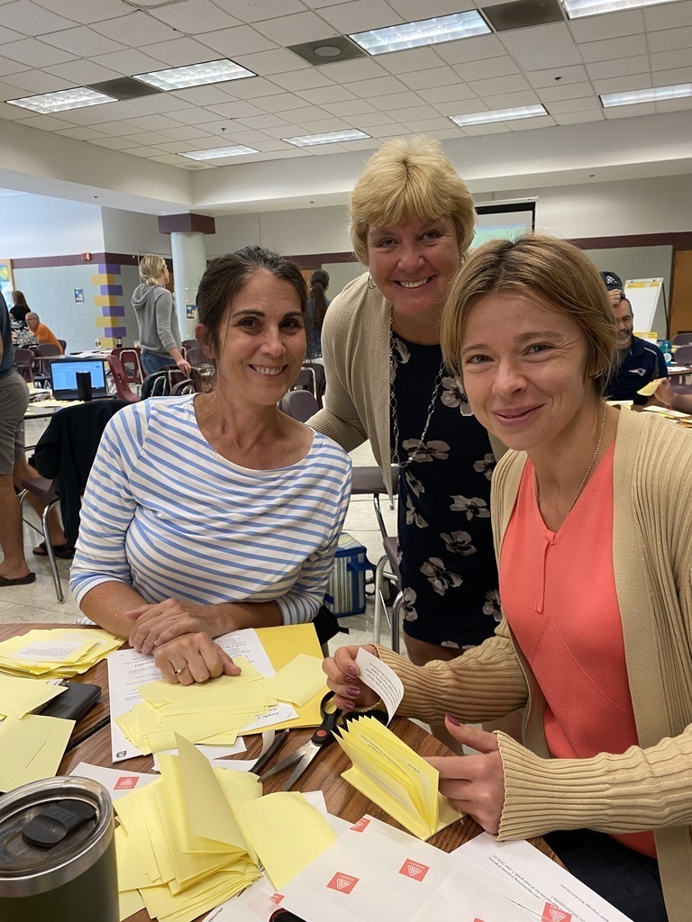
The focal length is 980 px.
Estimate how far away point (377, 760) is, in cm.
114.3
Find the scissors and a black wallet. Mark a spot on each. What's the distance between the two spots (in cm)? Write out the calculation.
Scissors: at (317, 739), depth ≈ 126.6 cm
Black wallet: at (72, 701), depth ≈ 133.5 cm
Difference in the image plane ≈ 33.7 cm
Depth difference = 133.5 − 126.6 = 6.9 cm
Total distance = √(difference in the image plane² + depth difference²) = √(33.7² + 6.9²) = 34.4 cm
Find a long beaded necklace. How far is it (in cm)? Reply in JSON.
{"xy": [395, 405], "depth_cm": 200.8}
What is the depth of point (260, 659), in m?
1.46
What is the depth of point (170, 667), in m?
1.40
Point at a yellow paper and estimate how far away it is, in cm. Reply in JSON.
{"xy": [395, 777], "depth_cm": 112.6}
